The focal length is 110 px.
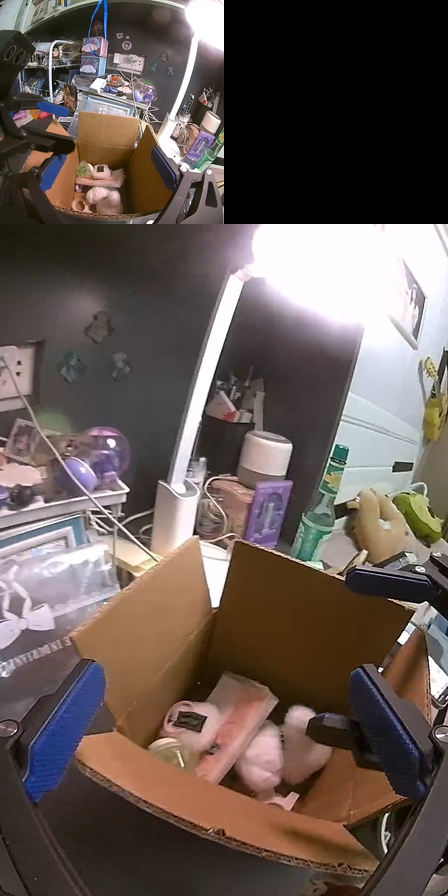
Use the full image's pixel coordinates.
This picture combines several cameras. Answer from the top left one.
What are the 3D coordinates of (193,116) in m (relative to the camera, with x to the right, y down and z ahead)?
(0.401, 0.016, 0.405)

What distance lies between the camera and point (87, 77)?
41.8 centimetres

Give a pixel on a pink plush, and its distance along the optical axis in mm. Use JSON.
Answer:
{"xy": [102, 198], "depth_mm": 158}

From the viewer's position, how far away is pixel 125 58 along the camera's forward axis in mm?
491

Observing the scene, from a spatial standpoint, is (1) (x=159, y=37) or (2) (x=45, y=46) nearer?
(2) (x=45, y=46)

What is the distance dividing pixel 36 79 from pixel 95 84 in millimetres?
412

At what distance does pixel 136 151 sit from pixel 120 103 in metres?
0.213

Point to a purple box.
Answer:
(200, 144)

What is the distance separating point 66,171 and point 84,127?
9.9cm

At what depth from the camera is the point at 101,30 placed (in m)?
0.371

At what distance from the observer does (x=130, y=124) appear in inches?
8.62

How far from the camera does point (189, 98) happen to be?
0.390m

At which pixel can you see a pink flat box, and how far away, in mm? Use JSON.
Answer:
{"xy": [99, 181], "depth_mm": 188}

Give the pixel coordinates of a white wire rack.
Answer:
(50,68)

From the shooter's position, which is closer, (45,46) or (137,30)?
(45,46)

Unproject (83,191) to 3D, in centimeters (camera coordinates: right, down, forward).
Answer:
(-6.9, 19.2, 19.5)

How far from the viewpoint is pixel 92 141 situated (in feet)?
0.729

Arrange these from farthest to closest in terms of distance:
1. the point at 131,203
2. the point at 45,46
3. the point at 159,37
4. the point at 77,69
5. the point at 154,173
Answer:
the point at 77,69 > the point at 159,37 > the point at 45,46 > the point at 131,203 > the point at 154,173

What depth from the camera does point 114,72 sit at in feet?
1.755

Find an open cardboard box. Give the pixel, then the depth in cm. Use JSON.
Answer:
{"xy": [107, 130], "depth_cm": 22.0}

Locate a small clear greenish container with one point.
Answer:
(84, 169)

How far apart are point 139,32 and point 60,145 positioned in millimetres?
560

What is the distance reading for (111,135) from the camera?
222 mm
